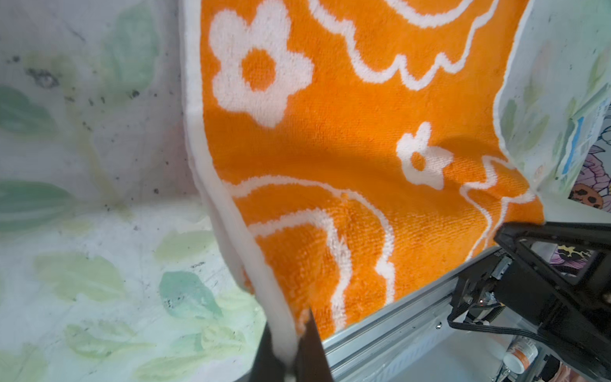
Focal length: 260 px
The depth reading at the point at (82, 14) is 8.0 cm.
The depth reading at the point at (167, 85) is 10.2 cm.
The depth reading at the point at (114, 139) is 9.9 cm.
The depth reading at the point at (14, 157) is 8.5 cm.
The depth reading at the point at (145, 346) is 14.4 cm.
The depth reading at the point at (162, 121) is 10.6 cm.
